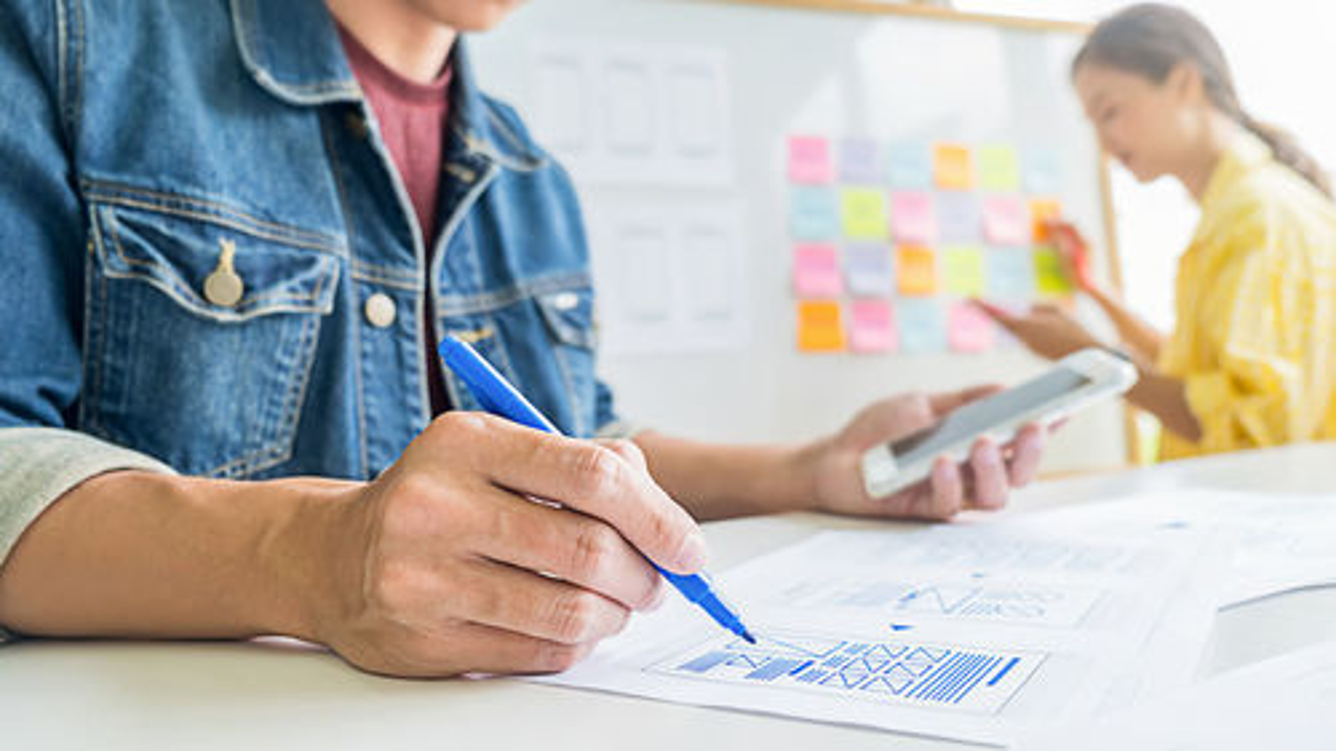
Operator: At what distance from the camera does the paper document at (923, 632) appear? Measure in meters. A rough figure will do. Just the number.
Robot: 0.54
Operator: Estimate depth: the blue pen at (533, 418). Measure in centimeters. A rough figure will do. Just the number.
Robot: 51
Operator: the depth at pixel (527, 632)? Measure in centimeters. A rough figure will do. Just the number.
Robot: 48
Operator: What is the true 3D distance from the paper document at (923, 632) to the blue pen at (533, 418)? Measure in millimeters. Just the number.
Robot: 165
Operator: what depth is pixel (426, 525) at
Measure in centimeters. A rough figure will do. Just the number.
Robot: 47
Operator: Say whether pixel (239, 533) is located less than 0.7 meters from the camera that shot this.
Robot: yes
